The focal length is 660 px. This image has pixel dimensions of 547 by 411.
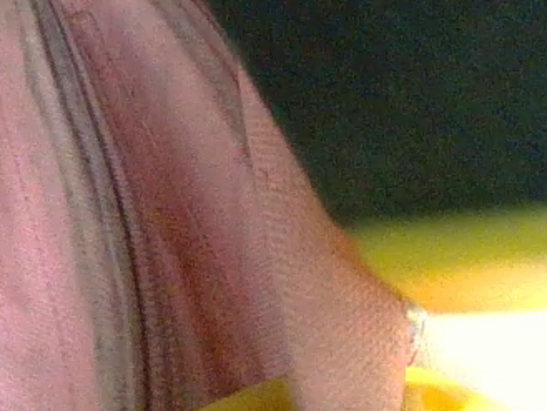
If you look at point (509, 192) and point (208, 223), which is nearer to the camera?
point (509, 192)

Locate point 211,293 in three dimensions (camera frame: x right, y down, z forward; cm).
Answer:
(-1.3, 1.9, 14.2)

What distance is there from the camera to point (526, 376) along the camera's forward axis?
186 millimetres

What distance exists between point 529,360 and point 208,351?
99 millimetres

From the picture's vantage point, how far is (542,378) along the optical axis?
0.18 metres

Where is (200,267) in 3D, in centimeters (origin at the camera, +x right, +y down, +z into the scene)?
(-1.5, 1.3, 14.4)

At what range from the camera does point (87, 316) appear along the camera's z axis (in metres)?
0.14

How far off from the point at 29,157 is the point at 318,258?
103 millimetres

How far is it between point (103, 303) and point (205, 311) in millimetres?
21

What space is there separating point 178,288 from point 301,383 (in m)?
0.08

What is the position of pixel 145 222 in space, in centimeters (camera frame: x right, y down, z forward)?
(-2.8, 0.3, 14.6)

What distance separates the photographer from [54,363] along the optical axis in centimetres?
13.7

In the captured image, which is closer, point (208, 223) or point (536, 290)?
point (536, 290)

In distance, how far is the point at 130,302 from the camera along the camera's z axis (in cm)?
13.6

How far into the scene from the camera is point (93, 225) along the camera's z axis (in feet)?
0.46

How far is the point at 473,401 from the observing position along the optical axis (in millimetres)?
82

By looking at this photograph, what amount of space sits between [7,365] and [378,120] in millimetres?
124

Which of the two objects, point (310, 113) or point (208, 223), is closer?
point (310, 113)

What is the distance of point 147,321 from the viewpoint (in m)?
0.14

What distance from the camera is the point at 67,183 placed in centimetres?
14.4

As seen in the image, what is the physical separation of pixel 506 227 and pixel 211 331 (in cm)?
10.6
